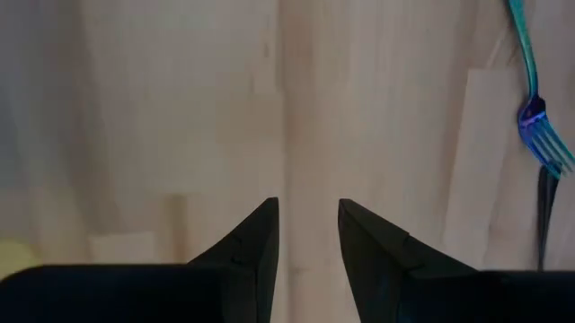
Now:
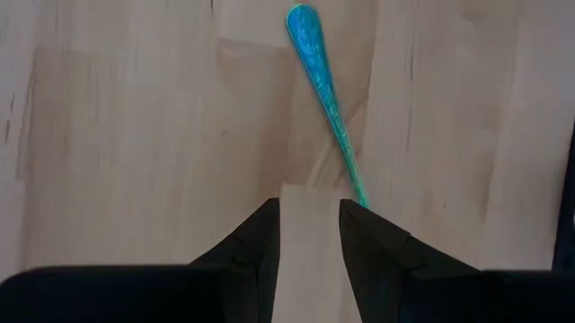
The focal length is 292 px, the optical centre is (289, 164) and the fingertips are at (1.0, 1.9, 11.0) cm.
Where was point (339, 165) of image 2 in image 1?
[513, 43]
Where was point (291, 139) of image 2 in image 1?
[477, 28]
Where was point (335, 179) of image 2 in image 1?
[509, 57]
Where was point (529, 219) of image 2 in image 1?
out of view
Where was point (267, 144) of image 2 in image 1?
[460, 36]
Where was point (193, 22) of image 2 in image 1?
out of view
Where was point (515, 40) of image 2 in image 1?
out of view
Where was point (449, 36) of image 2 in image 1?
out of view
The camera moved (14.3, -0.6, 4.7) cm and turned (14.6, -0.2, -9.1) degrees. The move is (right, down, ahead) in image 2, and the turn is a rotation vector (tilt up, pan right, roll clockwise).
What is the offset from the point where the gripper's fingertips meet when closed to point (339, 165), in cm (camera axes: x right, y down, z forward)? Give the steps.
In image 1: (513, 43)
Lens distortion: small
With the camera's turn undone = (513, 43) rotated by (-14.6, 0.2, 9.1) degrees = (512, 157)
Shift in x = 512 - 339 = 173 px
Pixels from centre = 512 - 289 = 223 px
Depth = (focal length × move right - pixels from centre × move ahead) / shift = (292 × 14.3 - 223 × 4.7) / 173 = (4175.6 - 1048.1) / 173 = 3127.5 / 173 = 18.1 cm
Right of the camera = (x - centre x) × depth / focal length = (339 - 289) × 18.1 / 292 = 3.1 cm
Down from the camera = (y - centre y) × depth / focal length = (165 - 164) × 18.1 / 292 = 0.1 cm
From the fingertips = (right, down, depth) - fingertips = (3.1, 0.1, 18.1) - (1.0, 1.9, 11.0) = (2.1, -1.8, 7.1) cm
Between the fingers? no
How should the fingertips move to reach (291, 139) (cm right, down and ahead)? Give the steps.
In image 1: (477, 28)
Lens distortion: small
With the camera's turn undone = (477, 28) rotated by (-14.6, 0.2, 9.1) degrees = (478, 139)
Shift in x = 478 - 291 = 187 px
Pixels from centre = 478 - 289 = 189 px
Depth = (focal length × move right - pixels from centre × move ahead) / shift = (292 × 14.3 - 189 × 4.7) / 187 = (4175.6 - 888.3) / 187 = 3287.3 / 187 = 17.6 cm
Right of the camera = (x - centre x) × depth / focal length = (291 - 289) × 17.6 / 292 = 0.1 cm
Down from the camera = (y - centre y) × depth / focal length = (139 - 164) × 17.6 / 292 = -1.5 cm
From the fingertips = (right, down, depth) - fingertips = (0.1, -1.5, 17.6) - (1.0, 1.9, 11.0) = (-0.9, -3.4, 6.6) cm
Between the fingers? no
